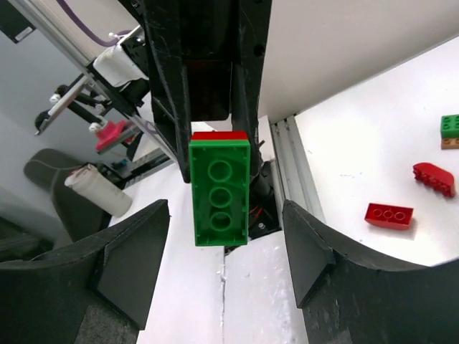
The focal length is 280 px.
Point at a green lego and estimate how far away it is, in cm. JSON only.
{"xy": [219, 161], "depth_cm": 14.7}
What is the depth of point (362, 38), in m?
0.678
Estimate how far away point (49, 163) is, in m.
2.497
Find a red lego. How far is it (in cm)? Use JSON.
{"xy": [437, 178], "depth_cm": 41.1}
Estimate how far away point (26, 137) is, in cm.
236.5
